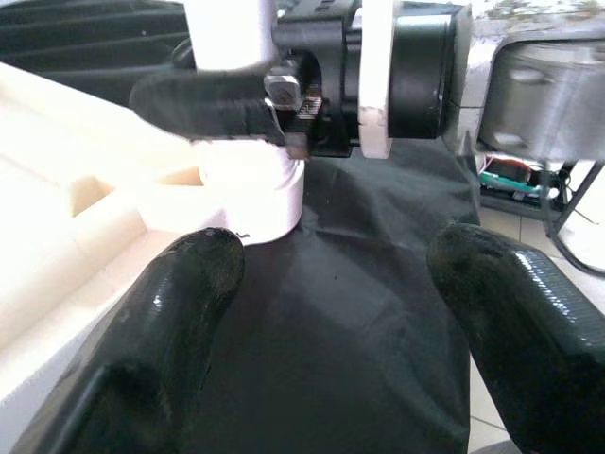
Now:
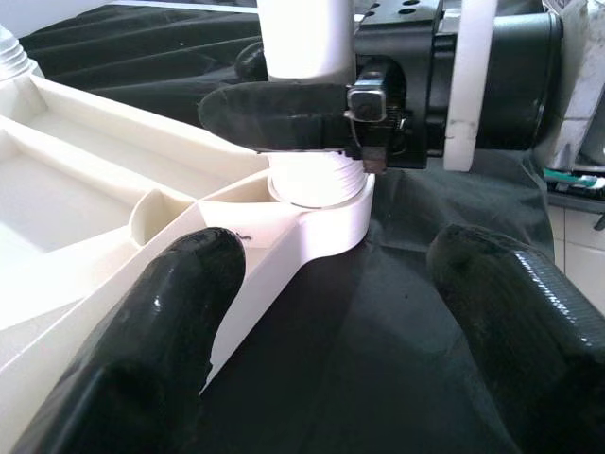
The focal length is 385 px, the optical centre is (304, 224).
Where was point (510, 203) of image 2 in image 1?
[441, 196]
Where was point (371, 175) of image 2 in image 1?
[301, 162]
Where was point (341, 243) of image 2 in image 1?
[275, 227]
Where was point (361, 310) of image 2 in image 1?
[289, 290]
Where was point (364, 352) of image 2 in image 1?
[288, 327]
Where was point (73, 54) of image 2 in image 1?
[26, 35]
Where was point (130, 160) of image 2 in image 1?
[74, 141]
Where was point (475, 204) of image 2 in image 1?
[408, 196]
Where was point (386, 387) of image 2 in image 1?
[304, 359]
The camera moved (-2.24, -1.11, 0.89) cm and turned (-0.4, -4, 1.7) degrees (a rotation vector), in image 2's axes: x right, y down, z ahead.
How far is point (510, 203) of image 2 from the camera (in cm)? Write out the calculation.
Same point in image 1: (441, 196)
Lens distortion: small
Without the rotation = (441, 196) rotated by (0.4, 4, -1.7) degrees = (471, 188)
Shift in x = 471 - 510 = -39 px
Pixels from centre = 471 - 304 = 167 px
Depth = (focal length * move right - pixels from centre * move ahead) / shift = (385 * (-2.24) - 167 * 0.89) / (-39) = (-862.4 - 148.63) / (-39) = -1011.03 / (-39) = 25.9 cm
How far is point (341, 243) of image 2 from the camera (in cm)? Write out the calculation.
Same point in image 1: (275, 227)
Lens distortion: small
Without the rotation = (275, 227) rotated by (0.4, 4, -1.7) degrees = (302, 225)
Shift in x = 302 - 341 = -39 px
Pixels from centre = 302 - 304 = -2 px
Depth = (focal length * move right - pixels from centre * move ahead) / shift = (385 * (-2.24) - (-2) * 0.89) / (-39) = (-862.4 - (-1.78)) / (-39) = -860.62 / (-39) = 22.1 cm
